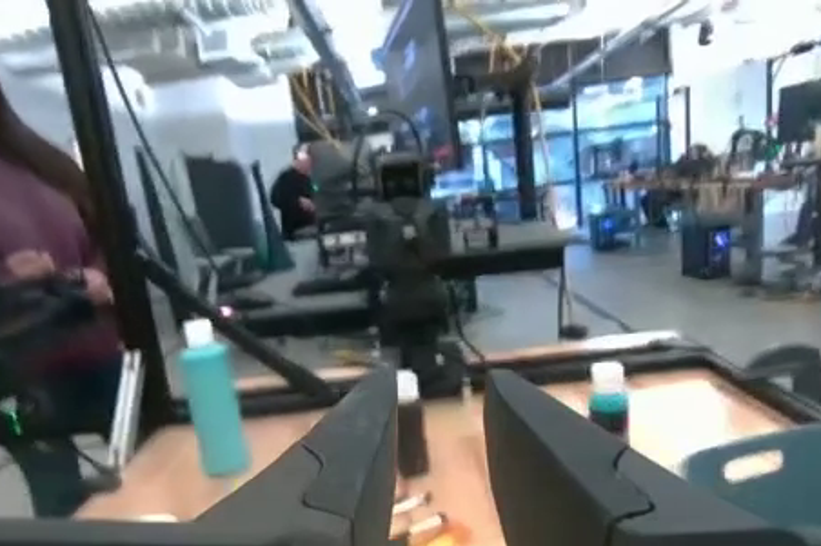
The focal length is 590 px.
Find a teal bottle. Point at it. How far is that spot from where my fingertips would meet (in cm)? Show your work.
Where the fingertips would meet: at (450, 429), depth: about 10.9 cm
Teal bottle: at (206, 369), depth: about 58.6 cm
Ahead = object depth - fingertip depth = 58.6 - 10.9 = 47.7 cm
Right of the fingertips: about -19.7 cm
Down from the fingertips: about 2.1 cm
Total distance = sqrt(ahead^2 + right^2 + down^2) = sqrt(47.7^2 + (-19.7)^2 + 2.1^2) = 51.7 cm
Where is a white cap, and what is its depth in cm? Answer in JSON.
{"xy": [198, 327], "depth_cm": 60.9}
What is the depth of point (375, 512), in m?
0.079
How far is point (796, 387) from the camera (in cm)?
65.5
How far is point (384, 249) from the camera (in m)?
0.590
